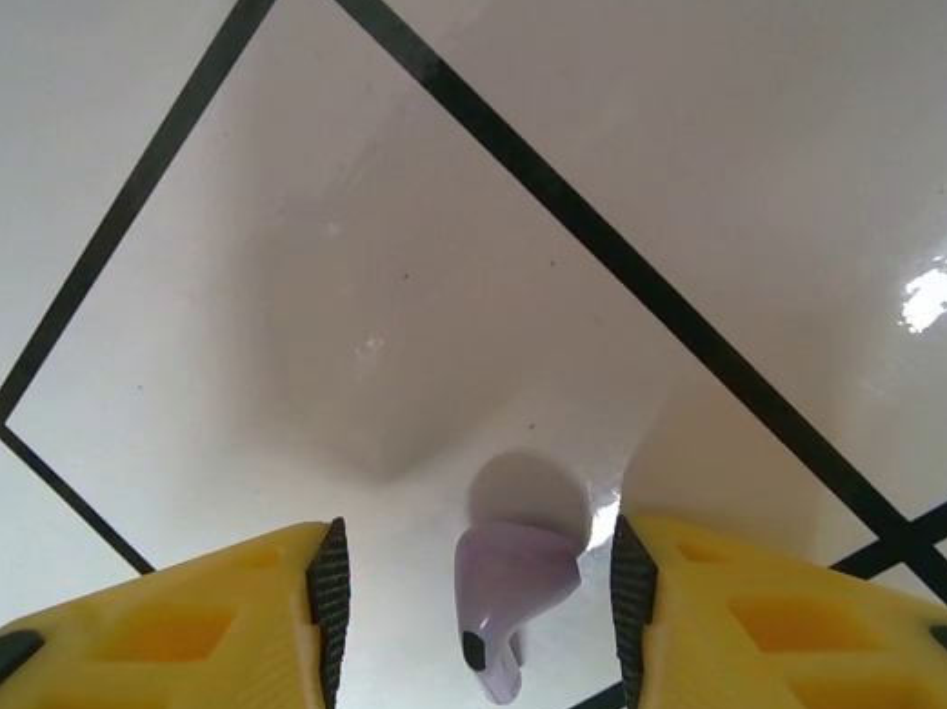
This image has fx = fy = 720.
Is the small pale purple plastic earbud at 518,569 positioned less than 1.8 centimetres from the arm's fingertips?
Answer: Yep
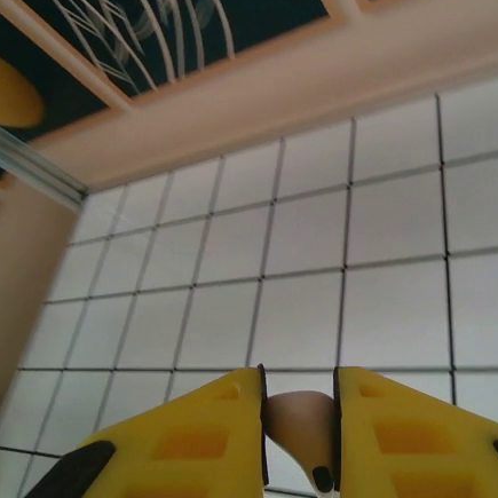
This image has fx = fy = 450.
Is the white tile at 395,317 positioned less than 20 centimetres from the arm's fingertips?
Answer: Nope
